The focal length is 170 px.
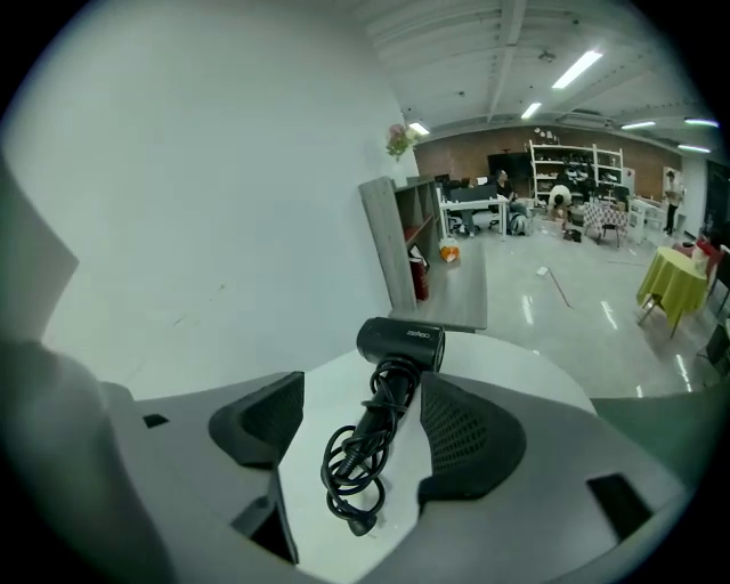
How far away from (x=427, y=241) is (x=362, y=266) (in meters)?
0.746

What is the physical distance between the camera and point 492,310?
1.453 m

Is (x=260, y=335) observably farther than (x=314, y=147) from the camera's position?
No

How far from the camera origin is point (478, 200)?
2547 mm

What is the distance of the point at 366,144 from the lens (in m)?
0.652

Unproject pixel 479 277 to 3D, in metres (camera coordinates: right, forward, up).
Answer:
(0.682, 0.896, 0.061)

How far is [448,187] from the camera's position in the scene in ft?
10.070

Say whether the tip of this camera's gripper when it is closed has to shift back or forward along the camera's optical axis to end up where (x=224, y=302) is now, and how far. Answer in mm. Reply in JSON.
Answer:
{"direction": "forward", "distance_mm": 185}

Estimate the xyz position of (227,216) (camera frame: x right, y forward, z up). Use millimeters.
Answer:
(-277, 283, 147)

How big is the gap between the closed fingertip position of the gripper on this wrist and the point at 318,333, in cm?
42.5

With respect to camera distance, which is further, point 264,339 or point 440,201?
point 440,201

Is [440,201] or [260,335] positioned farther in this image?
[440,201]

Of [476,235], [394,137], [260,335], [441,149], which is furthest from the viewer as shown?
[441,149]

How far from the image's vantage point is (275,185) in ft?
1.184

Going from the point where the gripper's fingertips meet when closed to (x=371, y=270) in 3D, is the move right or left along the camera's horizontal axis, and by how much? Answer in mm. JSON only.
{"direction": "right", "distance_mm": 41}

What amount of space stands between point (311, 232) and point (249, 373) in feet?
1.306

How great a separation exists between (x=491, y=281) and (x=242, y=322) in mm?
2349

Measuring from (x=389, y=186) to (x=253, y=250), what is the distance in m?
0.489

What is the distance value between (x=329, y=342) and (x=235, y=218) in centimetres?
43.2

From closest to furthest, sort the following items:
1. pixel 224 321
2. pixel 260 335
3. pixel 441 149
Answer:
pixel 224 321
pixel 260 335
pixel 441 149

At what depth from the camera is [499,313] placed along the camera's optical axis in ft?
4.597

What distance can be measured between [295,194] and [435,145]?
5.904 meters

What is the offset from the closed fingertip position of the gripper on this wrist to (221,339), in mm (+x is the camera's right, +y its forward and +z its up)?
(-281, 179, -52)

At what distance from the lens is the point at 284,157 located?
14.44 inches

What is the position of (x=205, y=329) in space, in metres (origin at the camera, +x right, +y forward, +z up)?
(-0.304, 0.260, -0.079)

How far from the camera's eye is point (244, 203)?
0.309m

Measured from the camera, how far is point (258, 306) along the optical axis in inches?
13.91
